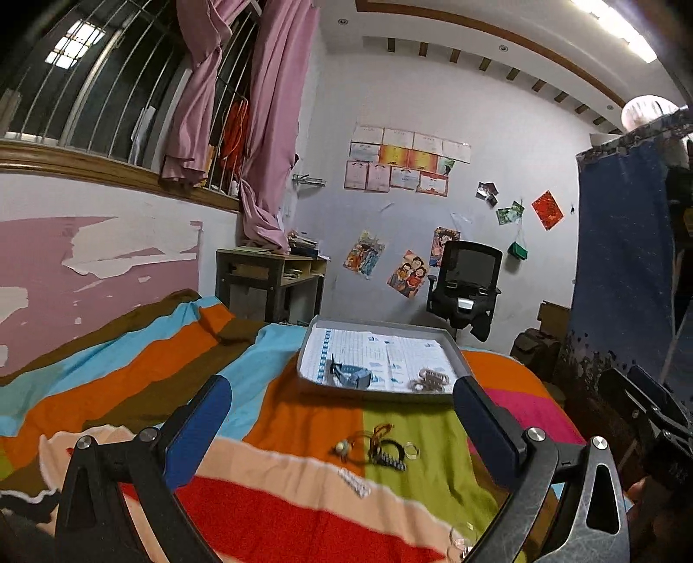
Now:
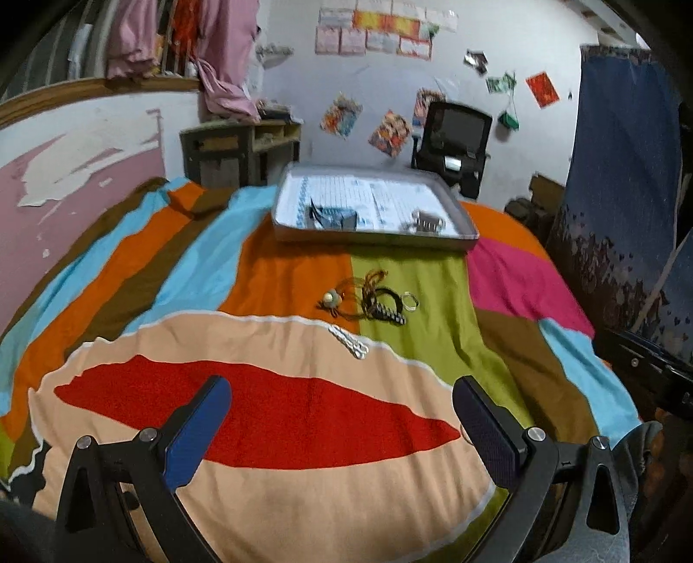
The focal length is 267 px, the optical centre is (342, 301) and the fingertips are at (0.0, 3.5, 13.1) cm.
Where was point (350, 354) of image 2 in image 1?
[354, 494]
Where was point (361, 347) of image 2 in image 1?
[364, 488]
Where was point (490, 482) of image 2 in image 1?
out of view
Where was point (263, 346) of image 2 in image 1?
[280, 479]
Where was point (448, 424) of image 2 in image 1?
[435, 551]
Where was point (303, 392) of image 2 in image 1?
[310, 521]
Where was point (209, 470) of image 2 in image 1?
out of view
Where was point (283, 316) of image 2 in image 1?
[299, 456]
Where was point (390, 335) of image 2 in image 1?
[390, 479]
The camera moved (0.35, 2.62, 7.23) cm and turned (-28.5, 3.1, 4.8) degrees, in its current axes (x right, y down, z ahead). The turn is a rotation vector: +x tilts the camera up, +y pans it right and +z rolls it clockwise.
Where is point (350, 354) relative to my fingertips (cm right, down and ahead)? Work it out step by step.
In image 1: (354, 494)
Lens distortion: too large to triangulate
Depth ≈ 30.9 cm
Right of the camera = (x - centre x) · depth / focal length = (350 - 342) · 30.9 / 267 = 0.9 cm
Down from the camera = (y - centre y) · depth / focal length = (354 - 301) · 30.9 / 267 = 6.1 cm
Offset = (right, down, depth) - fingertips = (0.9, 6.1, 30.9) - (0.0, 3.5, 13.1) = (0.9, 2.6, 17.8) cm
Is that point where the fingertips would close? no
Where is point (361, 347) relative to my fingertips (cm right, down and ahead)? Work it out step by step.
In image 1: (364, 488)
Lens distortion: too large to triangulate
Depth ≈ 31.7 cm
Right of the camera = (x - centre x) · depth / focal length = (361 - 342) · 31.7 / 267 = 2.3 cm
Down from the camera = (y - centre y) · depth / focal length = (347 - 301) · 31.7 / 267 = 5.5 cm
Offset = (right, down, depth) - fingertips = (2.3, 5.5, 31.7) - (0.0, 3.5, 13.1) = (2.3, 2.0, 18.6) cm
Is that point where the fingertips would close? no
